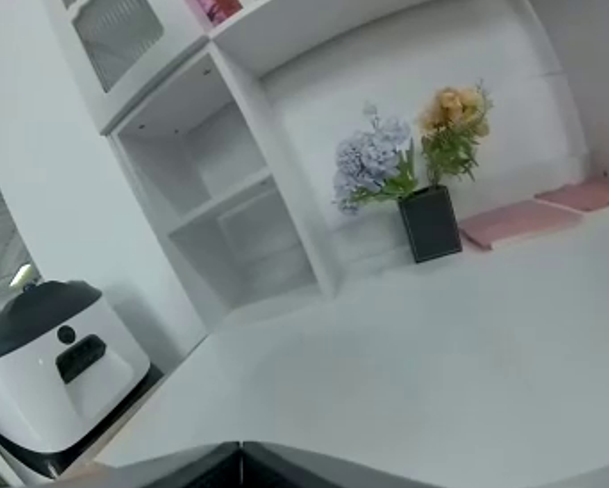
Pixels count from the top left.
need distance the surface at (393, 454) to the surface at (409, 374)
In cm, please.

9.2 cm

What distance is the flower vase at (431, 195) from the camera at in cm?

46.9 cm

Estimate, in the real 3D scene, the distance from the flower vase at (431, 195) to the surface at (286, 292). In cm, please.

35.3 cm

Does the surface at (436, 238) sit beyond the 85 cm mark from the camera?

no

Which one is closer to the lens, the surface at (268, 270) or the surface at (393, 454), in this image?

the surface at (393, 454)

Estimate the distance between the camera and the surface at (388, 397). In cm, please.

22.0 cm

Of the surface at (286, 292) and the surface at (409, 374), is the latter farther from the camera?

no

